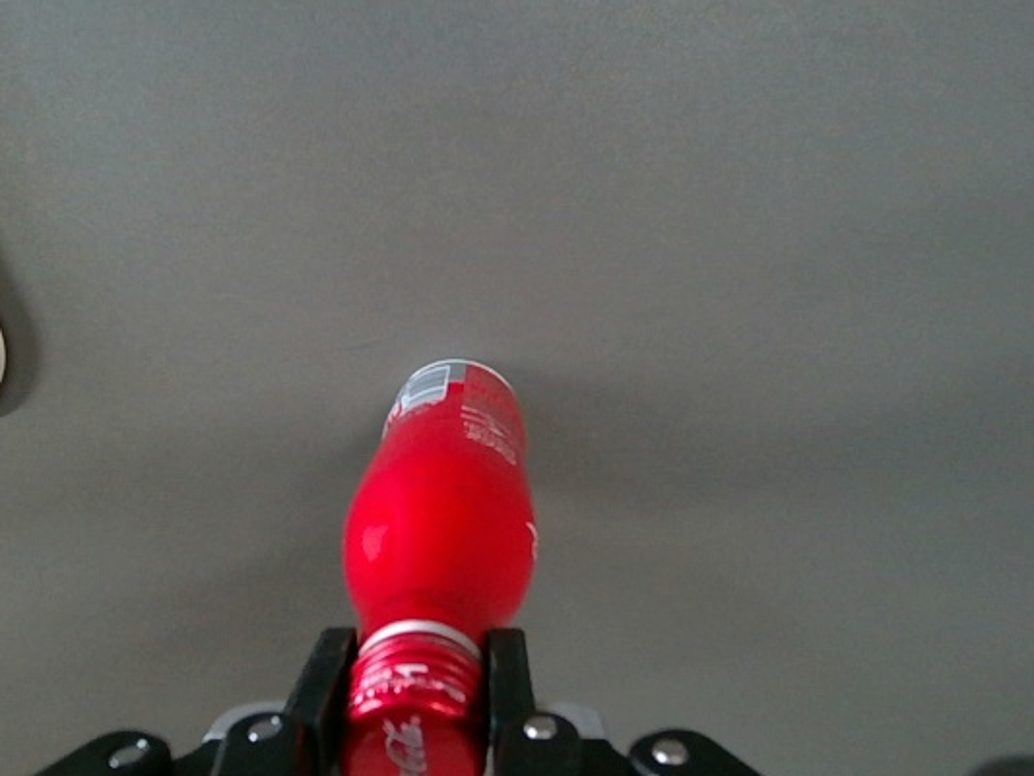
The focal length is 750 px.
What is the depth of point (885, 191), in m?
0.268
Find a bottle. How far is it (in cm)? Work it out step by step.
Location: (439, 540)
Edges: (347, 586), (525, 589)
Size in pixels = √((525 − 347)² + (589 − 586)²) = 178 px
True size ≈ 4.0 cm
Distance from the camera = focal length × true size ÷ size in pixels = 750 × 4.0 ÷ 178 = 16.9 cm
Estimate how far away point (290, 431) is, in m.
0.296
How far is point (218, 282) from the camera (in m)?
0.279
